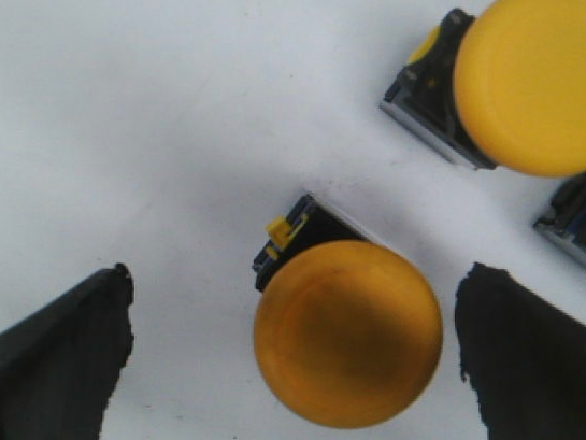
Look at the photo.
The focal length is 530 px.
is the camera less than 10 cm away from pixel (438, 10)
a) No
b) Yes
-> a) No
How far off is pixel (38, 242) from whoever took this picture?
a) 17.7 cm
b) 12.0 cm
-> a) 17.7 cm
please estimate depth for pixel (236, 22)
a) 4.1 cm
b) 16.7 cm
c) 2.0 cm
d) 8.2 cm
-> b) 16.7 cm
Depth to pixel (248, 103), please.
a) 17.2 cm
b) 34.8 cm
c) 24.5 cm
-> a) 17.2 cm
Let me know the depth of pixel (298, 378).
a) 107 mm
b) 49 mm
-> a) 107 mm
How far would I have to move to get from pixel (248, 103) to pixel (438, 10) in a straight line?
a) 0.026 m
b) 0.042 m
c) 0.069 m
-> c) 0.069 m
